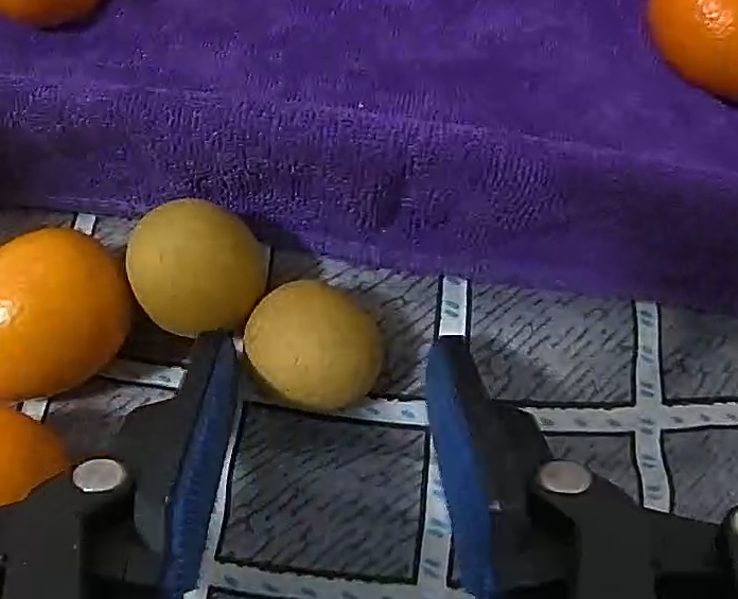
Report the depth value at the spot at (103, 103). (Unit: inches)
4.5
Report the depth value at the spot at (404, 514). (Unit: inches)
4.6
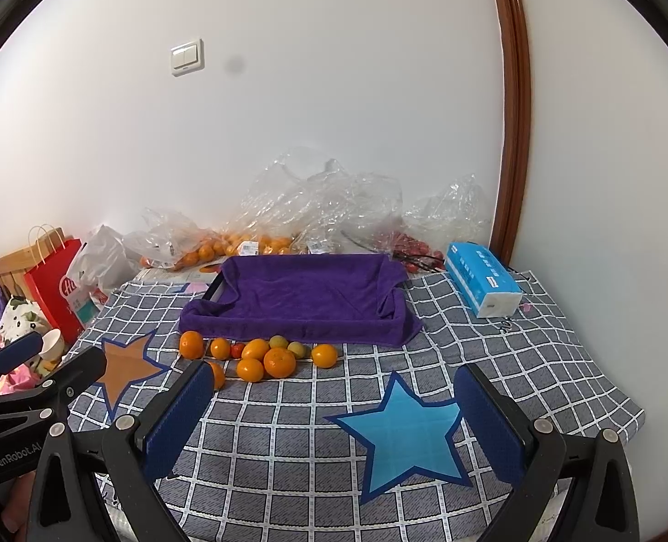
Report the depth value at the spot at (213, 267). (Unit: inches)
23.9
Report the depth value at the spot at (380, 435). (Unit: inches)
10.5
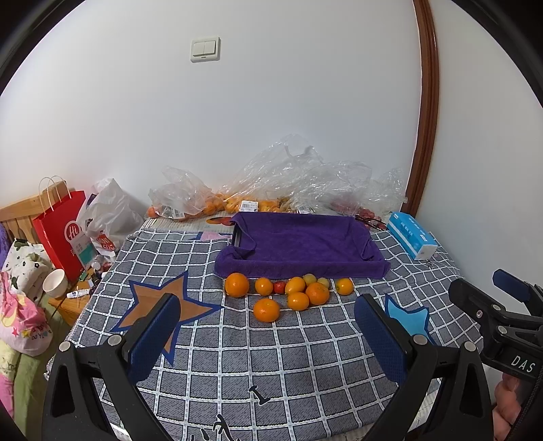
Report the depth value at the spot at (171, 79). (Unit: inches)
17.8
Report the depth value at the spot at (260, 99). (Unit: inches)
20.8
